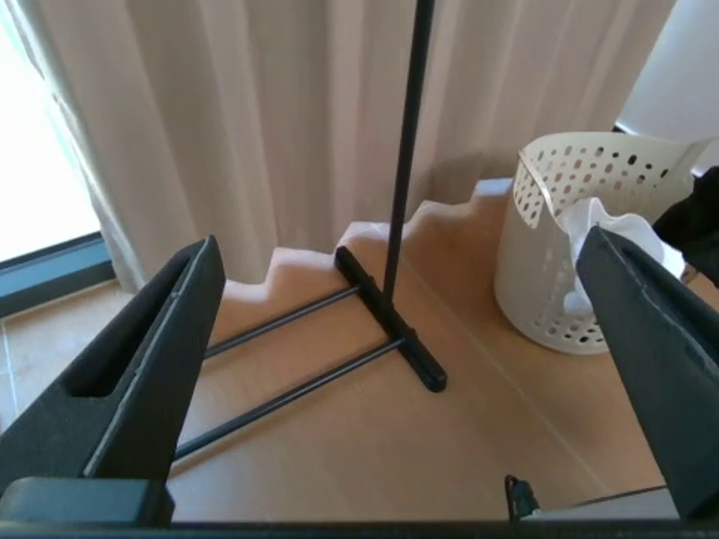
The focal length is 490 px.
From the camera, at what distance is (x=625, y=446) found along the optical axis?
0.88 meters

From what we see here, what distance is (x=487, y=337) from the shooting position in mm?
1034

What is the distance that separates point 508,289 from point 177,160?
2.211 ft

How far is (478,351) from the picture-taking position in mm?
1009

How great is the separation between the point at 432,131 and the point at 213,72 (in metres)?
0.54

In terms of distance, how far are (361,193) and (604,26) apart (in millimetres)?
692

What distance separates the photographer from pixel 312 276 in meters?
1.13

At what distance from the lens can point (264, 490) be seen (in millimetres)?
808

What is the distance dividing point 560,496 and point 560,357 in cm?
28.9

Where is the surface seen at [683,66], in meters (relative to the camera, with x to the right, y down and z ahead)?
(0.837, -0.525, 1.236)

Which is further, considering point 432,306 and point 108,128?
point 432,306

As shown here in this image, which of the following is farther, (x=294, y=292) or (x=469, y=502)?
(x=294, y=292)

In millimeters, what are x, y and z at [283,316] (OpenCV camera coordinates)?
(-158, 99, 1026)

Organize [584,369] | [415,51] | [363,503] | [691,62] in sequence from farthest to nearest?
[691,62], [584,369], [363,503], [415,51]

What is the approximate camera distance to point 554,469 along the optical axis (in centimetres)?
85.1

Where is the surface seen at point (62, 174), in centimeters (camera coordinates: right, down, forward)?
(-59.4, -19.0, 97.8)

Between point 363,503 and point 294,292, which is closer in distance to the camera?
point 363,503

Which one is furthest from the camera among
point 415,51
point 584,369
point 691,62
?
point 691,62

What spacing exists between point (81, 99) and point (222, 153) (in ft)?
0.71

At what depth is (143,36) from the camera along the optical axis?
67.1cm

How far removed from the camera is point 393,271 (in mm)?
940

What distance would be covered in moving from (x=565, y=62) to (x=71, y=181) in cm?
113.2

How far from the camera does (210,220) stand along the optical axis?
0.92 meters
